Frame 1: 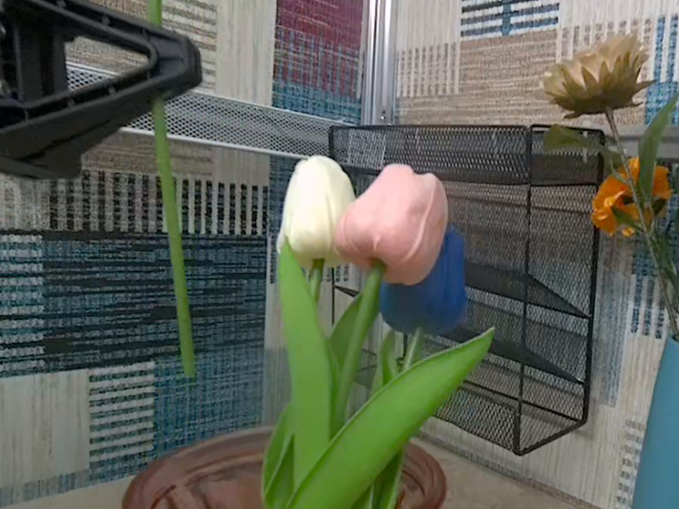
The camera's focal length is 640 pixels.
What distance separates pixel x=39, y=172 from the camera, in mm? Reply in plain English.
Pixel x=39, y=172 sits 317 millimetres from the camera.

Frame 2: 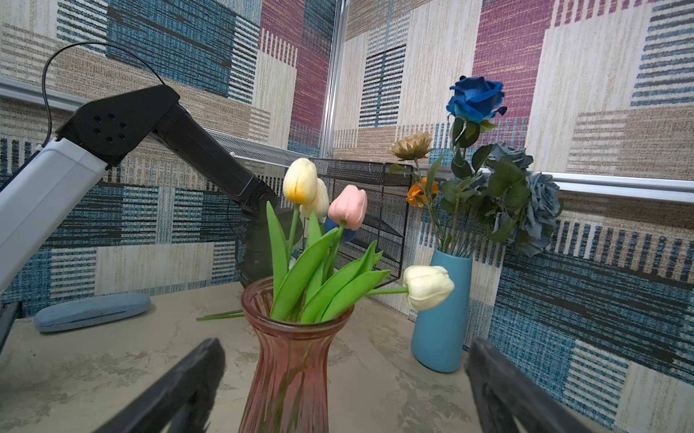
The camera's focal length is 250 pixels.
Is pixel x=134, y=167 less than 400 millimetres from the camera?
Nope

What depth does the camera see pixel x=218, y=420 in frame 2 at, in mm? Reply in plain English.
Pixel x=218, y=420 in frame 2 lies at roughly 341 millimetres from the camera.

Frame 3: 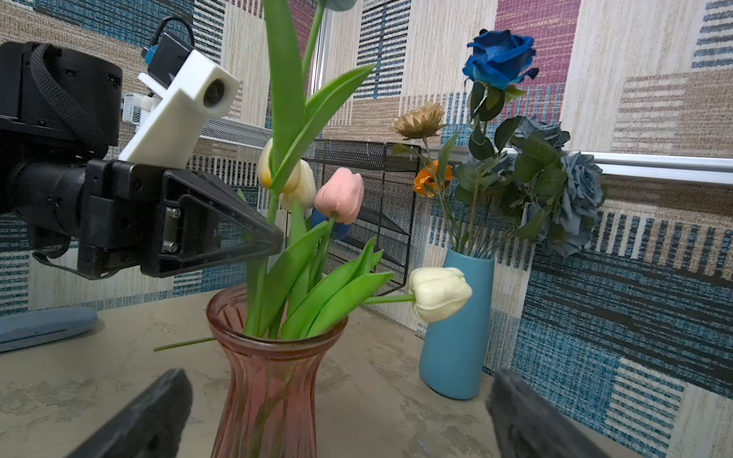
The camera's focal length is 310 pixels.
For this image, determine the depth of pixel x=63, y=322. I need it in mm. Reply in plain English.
Pixel x=63, y=322 lies at roughly 470 millimetres from the camera.

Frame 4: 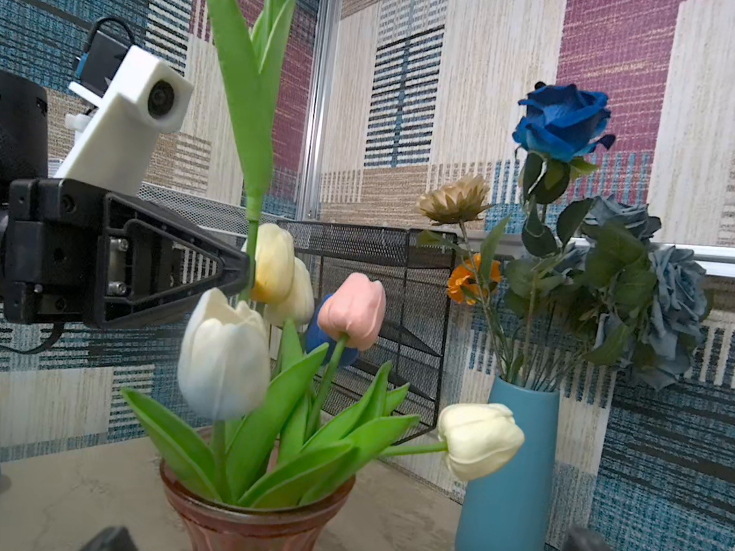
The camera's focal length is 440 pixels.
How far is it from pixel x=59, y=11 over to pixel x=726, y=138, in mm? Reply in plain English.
The distance from pixel x=59, y=11 to pixel x=726, y=138 is 886 millimetres.

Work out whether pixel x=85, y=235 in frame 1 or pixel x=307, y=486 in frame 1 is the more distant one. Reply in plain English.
Given pixel x=85, y=235 in frame 1 and pixel x=307, y=486 in frame 1, the farther one from the lens is pixel x=85, y=235 in frame 1.

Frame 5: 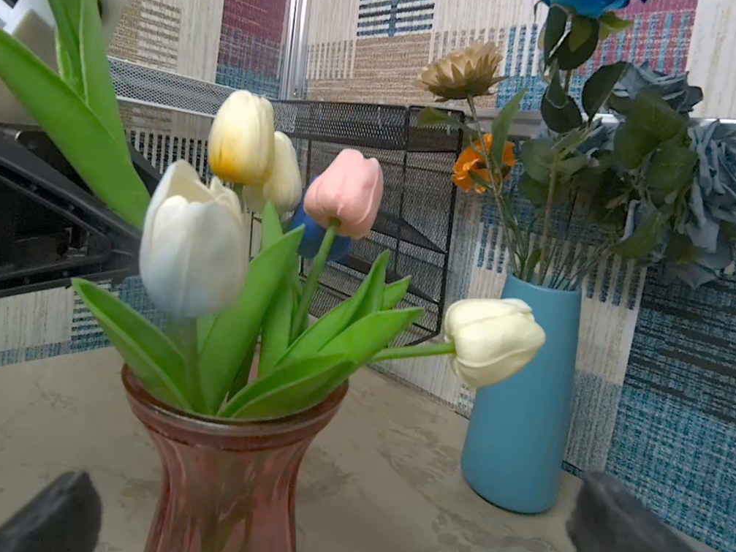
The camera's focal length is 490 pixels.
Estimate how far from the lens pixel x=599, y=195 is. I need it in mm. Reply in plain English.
From where the picture was taken, pixel x=599, y=195 is about 502 millimetres away.

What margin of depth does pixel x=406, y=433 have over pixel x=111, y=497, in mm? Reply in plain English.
The range offset of pixel x=406, y=433 beyond pixel x=111, y=497 is 196 millimetres.

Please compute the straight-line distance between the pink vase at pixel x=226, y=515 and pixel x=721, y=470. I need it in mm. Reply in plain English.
As the crow flies, the pink vase at pixel x=226, y=515 to pixel x=721, y=470 is 564 millimetres.

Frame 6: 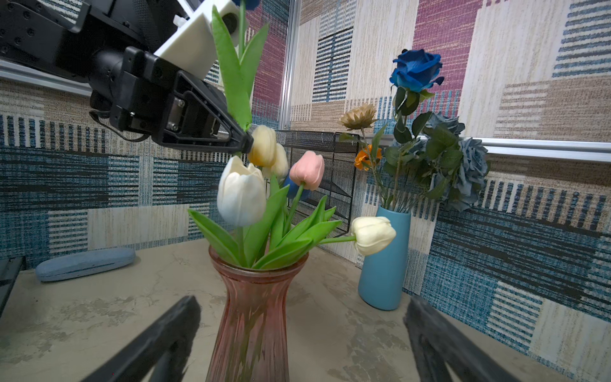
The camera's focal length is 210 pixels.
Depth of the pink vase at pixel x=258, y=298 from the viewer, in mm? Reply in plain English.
Along the camera's viewing axis, the pink vase at pixel x=258, y=298 is 191 millimetres out.

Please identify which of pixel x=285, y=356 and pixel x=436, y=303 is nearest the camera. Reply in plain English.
When pixel x=285, y=356 and pixel x=436, y=303 are compared by distance to the camera, the closer is pixel x=285, y=356.

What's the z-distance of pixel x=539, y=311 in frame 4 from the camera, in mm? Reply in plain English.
Pixel x=539, y=311 in frame 4 appears at a camera distance of 521 millimetres.

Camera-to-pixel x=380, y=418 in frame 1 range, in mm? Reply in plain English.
The image puts pixel x=380, y=418 in frame 1 at a depth of 211 millimetres.

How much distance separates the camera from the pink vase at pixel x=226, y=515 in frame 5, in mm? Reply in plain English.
The image puts the pink vase at pixel x=226, y=515 in frame 5 at a depth of 206 millimetres.

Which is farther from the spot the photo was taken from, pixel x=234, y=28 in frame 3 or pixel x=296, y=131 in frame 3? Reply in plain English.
Given pixel x=234, y=28 in frame 3 and pixel x=296, y=131 in frame 3, the farther one from the lens is pixel x=234, y=28 in frame 3.

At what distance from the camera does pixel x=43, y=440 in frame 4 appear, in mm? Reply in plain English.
Pixel x=43, y=440 in frame 4 lies at roughly 665 millimetres from the camera.

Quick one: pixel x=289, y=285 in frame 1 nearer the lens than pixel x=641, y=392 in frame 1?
Yep

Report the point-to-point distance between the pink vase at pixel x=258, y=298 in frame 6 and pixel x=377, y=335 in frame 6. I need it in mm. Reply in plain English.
The real-world distance between the pink vase at pixel x=258, y=298 in frame 6 and pixel x=377, y=335 in frame 6 is approximately 346 millimetres.

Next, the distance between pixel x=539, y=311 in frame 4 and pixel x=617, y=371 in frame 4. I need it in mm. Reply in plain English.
The real-world distance between pixel x=539, y=311 in frame 4 and pixel x=617, y=371 in frame 4 is approximately 163 millimetres.

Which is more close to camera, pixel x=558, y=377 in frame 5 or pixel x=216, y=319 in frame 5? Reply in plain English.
Of pixel x=558, y=377 in frame 5 and pixel x=216, y=319 in frame 5, the shallower in depth is pixel x=216, y=319 in frame 5.

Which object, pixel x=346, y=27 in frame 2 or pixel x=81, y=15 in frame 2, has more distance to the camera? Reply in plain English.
Between pixel x=81, y=15 in frame 2 and pixel x=346, y=27 in frame 2, the one that lies farther from the camera is pixel x=346, y=27 in frame 2.

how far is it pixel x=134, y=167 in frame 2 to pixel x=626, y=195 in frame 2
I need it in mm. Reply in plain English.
The Euclidean distance from pixel x=134, y=167 in frame 2 to pixel x=626, y=195 in frame 2 measures 982 millimetres.

